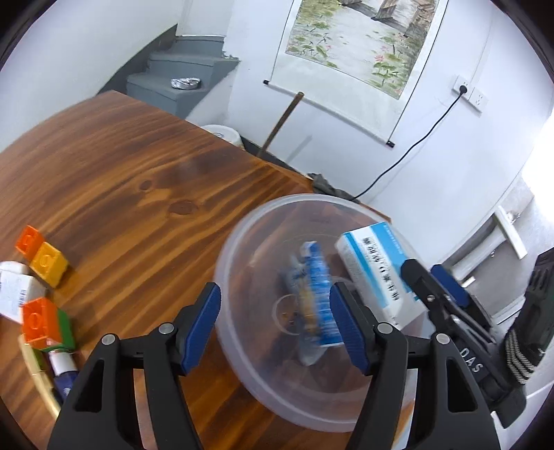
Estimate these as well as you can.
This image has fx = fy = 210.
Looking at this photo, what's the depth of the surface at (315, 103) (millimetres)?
Seen from the camera, the surface at (315, 103) lies at a depth of 961 mm.
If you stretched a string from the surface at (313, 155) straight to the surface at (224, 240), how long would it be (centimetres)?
The segment joining the surface at (313, 155) and the surface at (224, 240) has a length of 108.1 cm.
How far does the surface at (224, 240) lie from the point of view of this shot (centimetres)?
The surface at (224, 240) has a depth from the camera of 20.3 cm.
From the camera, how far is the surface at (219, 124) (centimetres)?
The distance from the camera to the surface at (219, 124) is 134.2 cm.
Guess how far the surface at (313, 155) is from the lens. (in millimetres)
Seen from the camera, the surface at (313, 155) lies at a depth of 1152 mm.
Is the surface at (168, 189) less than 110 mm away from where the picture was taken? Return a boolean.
False
